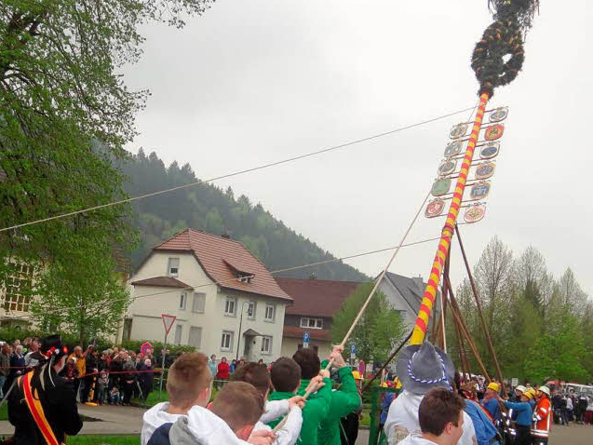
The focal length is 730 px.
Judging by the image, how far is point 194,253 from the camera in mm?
47793

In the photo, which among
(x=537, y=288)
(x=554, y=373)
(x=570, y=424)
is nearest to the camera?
(x=570, y=424)

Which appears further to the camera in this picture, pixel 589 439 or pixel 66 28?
pixel 589 439

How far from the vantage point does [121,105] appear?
18.5 metres

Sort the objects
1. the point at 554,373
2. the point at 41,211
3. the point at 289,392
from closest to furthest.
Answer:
1. the point at 289,392
2. the point at 41,211
3. the point at 554,373

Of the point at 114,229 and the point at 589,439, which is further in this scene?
the point at 589,439

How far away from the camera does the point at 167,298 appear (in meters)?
46.8

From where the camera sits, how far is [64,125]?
53.8ft

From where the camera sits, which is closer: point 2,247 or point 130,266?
point 2,247

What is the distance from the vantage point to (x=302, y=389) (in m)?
5.56

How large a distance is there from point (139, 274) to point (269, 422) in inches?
1900

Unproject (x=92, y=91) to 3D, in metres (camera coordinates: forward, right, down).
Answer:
(17.56, -4.91, -3.14)

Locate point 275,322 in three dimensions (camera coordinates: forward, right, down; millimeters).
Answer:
(53495, -1587, 7348)

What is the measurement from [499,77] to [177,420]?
902cm

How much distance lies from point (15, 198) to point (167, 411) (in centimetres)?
1374

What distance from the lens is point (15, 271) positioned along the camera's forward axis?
16523 millimetres

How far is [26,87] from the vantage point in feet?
54.5

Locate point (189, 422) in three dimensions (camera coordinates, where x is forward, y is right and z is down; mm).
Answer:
(3086, -460, 859)

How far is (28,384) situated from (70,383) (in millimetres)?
316

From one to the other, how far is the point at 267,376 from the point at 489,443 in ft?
13.2

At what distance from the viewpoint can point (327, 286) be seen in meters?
67.8

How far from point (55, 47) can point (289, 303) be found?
3839 centimetres

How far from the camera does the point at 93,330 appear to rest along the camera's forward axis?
27543mm
